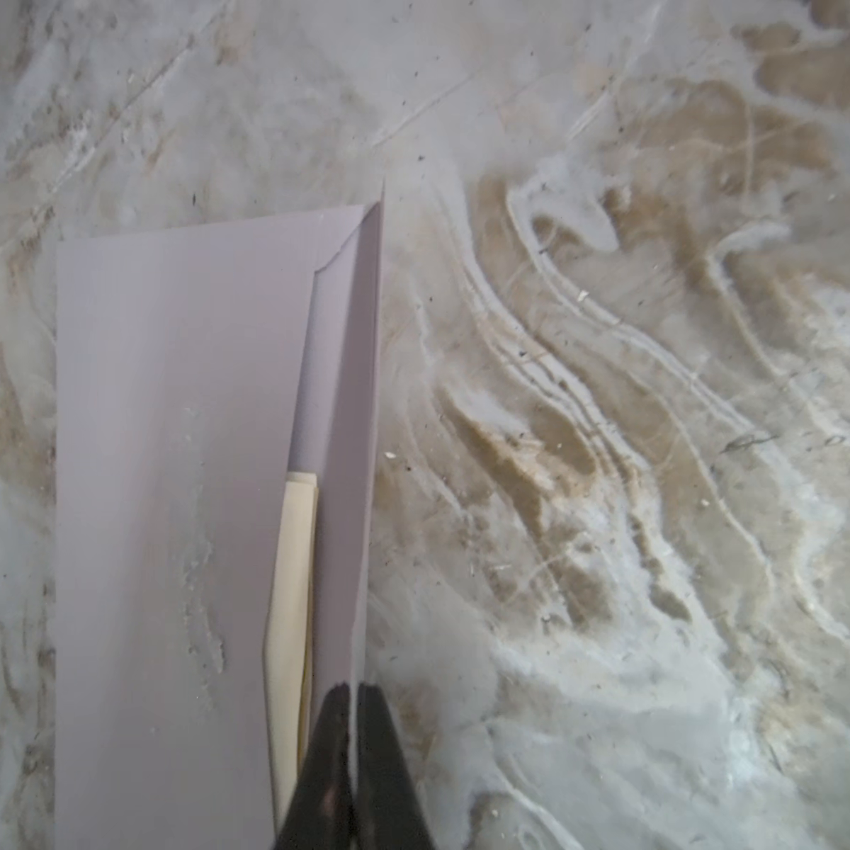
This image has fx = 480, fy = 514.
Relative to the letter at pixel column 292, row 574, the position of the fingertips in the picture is lower.
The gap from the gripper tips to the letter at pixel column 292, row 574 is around 5.3 cm.
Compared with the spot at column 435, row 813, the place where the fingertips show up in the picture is higher.
